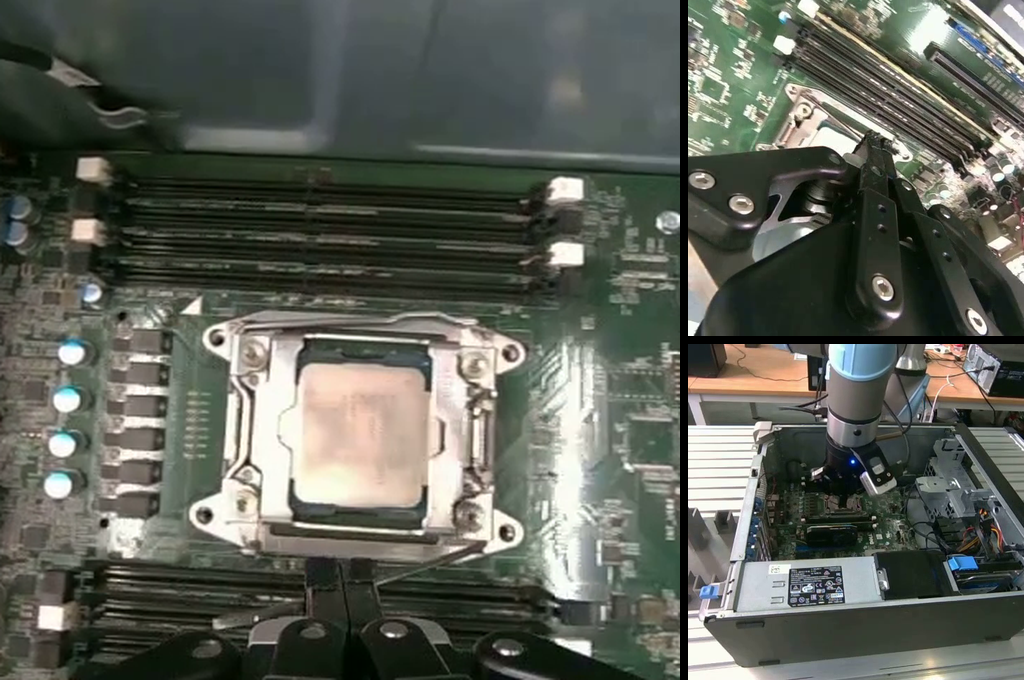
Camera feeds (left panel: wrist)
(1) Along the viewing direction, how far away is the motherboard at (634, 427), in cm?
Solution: 21.2
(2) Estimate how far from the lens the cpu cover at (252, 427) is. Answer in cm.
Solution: 20.2
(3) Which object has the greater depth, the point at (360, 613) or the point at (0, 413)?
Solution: point at (0, 413)
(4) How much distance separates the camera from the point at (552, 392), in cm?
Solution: 21.2
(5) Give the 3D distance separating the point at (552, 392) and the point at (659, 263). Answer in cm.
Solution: 5.6
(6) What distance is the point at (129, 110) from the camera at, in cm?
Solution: 19.2
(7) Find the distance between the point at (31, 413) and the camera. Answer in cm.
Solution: 20.4
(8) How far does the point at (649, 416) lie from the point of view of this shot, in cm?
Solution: 21.2
